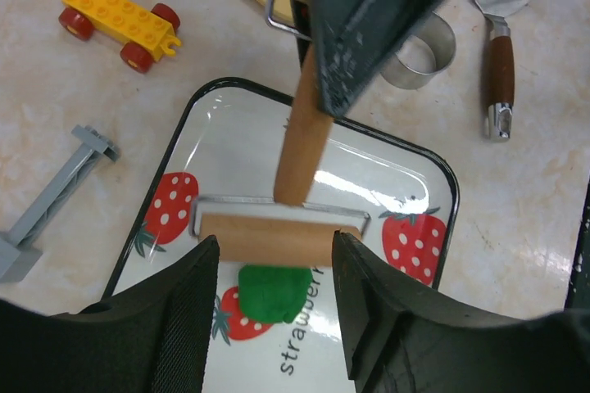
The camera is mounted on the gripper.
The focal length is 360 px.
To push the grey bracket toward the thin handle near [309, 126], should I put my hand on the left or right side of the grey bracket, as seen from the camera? left
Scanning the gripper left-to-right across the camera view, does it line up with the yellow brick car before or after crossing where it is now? before
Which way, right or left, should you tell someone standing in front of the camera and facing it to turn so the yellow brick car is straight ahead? right
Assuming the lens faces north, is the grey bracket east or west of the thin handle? west
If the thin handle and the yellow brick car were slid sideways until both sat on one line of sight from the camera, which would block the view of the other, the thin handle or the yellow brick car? the thin handle
